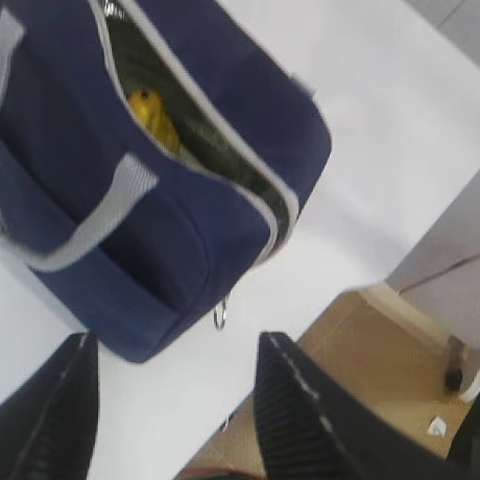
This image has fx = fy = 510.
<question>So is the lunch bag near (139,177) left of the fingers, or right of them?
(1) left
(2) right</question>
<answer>1</answer>
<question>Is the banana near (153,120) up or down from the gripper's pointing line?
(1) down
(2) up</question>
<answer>2</answer>
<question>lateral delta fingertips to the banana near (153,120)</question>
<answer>Left by 13 millimeters</answer>
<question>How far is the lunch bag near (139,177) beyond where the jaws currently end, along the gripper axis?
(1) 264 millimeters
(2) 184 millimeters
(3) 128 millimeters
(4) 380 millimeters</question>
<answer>3</answer>
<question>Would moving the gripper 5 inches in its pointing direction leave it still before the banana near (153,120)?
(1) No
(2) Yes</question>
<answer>2</answer>
